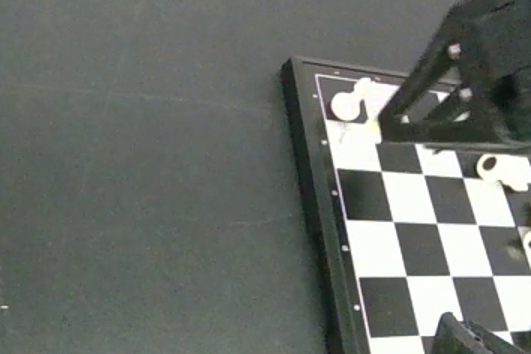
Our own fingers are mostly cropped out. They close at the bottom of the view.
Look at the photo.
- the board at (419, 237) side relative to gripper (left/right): right
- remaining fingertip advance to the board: 0.211 m
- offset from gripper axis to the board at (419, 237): right by 0.121 m, down by 0.120 m
